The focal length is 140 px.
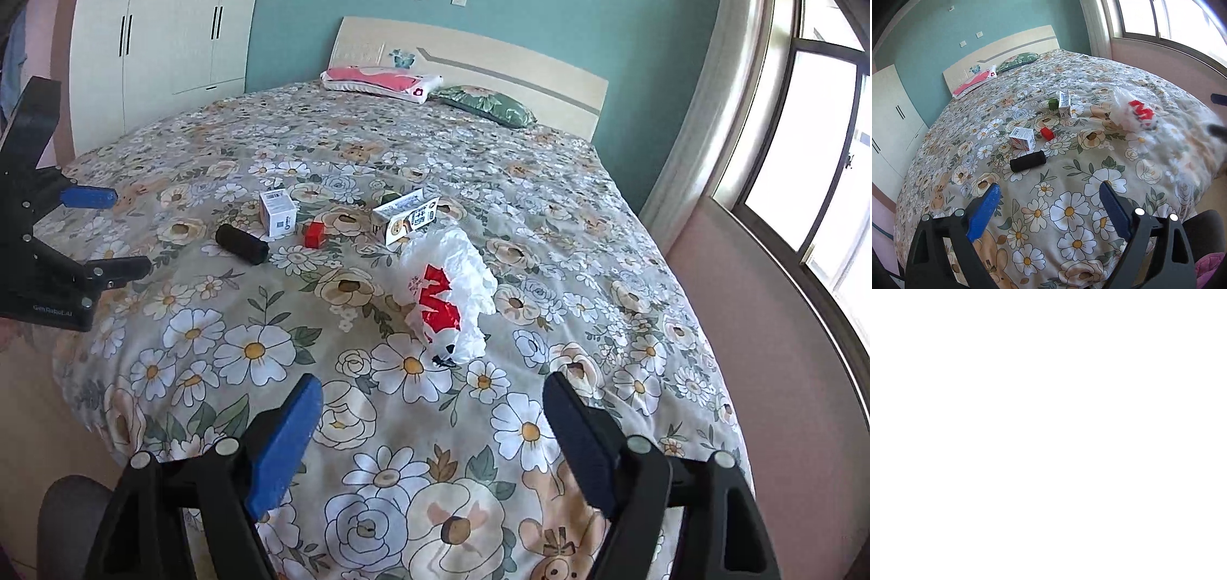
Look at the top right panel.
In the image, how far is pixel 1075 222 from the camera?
0.21 metres

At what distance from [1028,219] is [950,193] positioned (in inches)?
11.50

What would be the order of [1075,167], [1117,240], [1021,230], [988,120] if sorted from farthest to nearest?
[988,120] → [1075,167] → [1021,230] → [1117,240]

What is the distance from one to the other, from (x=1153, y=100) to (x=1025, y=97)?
0.58m

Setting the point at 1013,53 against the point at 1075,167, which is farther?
the point at 1013,53

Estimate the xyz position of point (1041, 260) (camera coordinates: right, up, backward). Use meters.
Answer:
(-0.016, -0.189, -0.172)

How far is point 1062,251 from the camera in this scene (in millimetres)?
180

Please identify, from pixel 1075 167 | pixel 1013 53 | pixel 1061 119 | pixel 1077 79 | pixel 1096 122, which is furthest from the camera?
pixel 1013 53

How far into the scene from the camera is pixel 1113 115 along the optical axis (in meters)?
0.30

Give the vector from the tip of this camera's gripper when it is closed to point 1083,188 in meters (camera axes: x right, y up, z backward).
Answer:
(0.063, -0.042, -0.115)

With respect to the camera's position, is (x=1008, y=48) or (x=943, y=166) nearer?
(x=943, y=166)

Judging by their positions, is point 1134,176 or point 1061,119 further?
point 1061,119

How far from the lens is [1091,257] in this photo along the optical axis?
16.5cm

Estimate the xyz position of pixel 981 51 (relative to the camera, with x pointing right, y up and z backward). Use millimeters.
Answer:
(-996, 1383, -1380)

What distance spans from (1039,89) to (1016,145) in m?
0.44

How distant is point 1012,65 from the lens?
138.7cm

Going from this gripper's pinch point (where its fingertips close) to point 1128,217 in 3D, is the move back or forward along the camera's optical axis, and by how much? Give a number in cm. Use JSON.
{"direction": "back", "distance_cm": 6.5}

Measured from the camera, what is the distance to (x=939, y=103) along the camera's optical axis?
1630 mm

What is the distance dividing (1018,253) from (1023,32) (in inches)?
87.62

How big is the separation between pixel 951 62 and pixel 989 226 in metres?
2.27

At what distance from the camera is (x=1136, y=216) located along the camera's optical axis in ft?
0.21

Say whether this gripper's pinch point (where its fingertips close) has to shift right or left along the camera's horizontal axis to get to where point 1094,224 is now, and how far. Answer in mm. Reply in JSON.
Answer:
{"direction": "right", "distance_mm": 73}

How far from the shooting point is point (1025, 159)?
0.32 m

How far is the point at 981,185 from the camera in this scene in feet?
1.06

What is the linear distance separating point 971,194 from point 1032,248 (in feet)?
0.72

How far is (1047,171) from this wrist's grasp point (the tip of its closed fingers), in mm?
170

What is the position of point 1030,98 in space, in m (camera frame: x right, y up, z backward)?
(-0.101, 0.239, -0.621)
